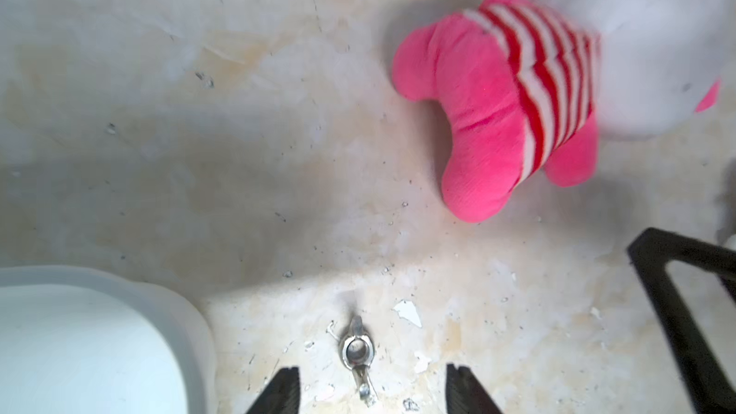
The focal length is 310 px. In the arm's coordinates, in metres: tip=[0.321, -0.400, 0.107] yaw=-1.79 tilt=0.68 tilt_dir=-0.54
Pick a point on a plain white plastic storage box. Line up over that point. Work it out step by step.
Plain white plastic storage box: at (82, 359)
Spot straight below the gripper: (347, 329)
Offset right in the picture: about -0.124 m
Offset up in the picture: about -0.009 m
Picture right, in the arm's axes = (cos(yaw), sin(yaw)) = (cos(-1.79), sin(-1.79)) = (-0.217, -0.976)
Picture up, in the arm's axes = (-sin(yaw), cos(yaw)) = (0.976, -0.217)
Move = offset right * picture right + offset up * picture up = -0.124 * (-0.217, -0.976) + (-0.009) * (0.976, -0.217) = (0.018, 0.123) m
Target = tip + move = (0.321, -0.400) + (0.018, 0.123) = (0.339, -0.277) m
Distance to move = sqrt(0.018^2 + 0.123^2) = 0.124 m
Lined up before the move (within 0.02 m)? 0.124 >= 0.02, so no
